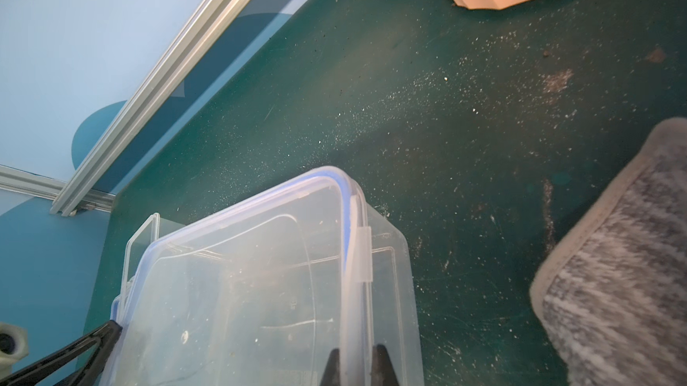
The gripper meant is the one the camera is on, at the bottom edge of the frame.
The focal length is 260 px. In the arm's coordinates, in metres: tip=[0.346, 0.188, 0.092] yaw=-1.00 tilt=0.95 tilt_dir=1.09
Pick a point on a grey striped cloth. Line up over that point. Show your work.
Grey striped cloth: pixel (642, 287)
Where the gripper would land: (428, 344)
Error right in the picture ≈ 0.093 m
Error up in the picture ≈ 0.027 m
Picture right, in the arm's axes = (cos(yaw), sin(yaw)) = (cos(-1.00), sin(-1.00)) = (0.540, -0.841)
Picture up, in the arm's axes = (-sin(yaw), cos(yaw)) = (0.841, 0.540)
Move = error right × picture right + error up × picture up = 0.093 × (0.540, -0.841) + 0.027 × (0.841, 0.540) = (0.073, -0.064) m
New position = tip + move = (0.346, 0.188) + (0.073, -0.064) = (0.419, 0.124) m
Distance to move = √(0.073² + (-0.064)²) = 0.097 m
Lined up before the move (within 0.02 m)? 0.097 ≥ 0.02, so no
